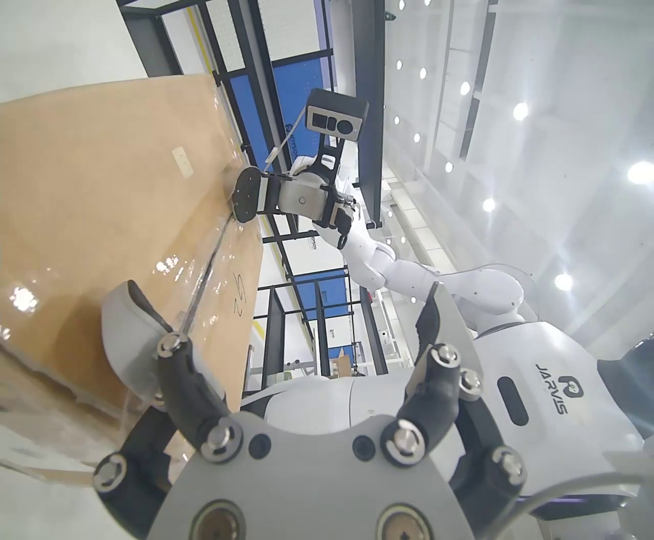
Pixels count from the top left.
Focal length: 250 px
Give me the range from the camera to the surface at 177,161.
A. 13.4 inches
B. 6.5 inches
B. 6.5 inches
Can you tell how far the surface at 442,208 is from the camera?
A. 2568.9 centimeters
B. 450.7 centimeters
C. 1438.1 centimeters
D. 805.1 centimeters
B. 450.7 centimeters
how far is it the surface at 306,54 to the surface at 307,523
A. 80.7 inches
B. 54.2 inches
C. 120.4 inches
C. 120.4 inches
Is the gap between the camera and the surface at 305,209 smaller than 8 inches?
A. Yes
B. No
B. No
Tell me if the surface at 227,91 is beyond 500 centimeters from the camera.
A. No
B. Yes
A. No
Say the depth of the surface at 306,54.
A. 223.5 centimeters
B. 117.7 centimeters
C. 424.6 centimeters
A. 223.5 centimeters
